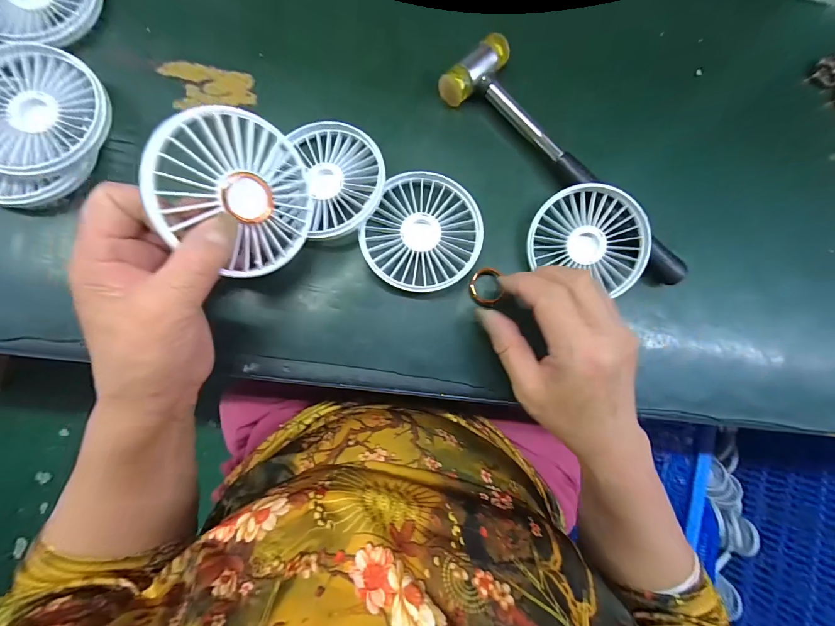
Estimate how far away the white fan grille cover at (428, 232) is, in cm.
26.4
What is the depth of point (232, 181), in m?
0.193
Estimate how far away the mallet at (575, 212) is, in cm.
27.8
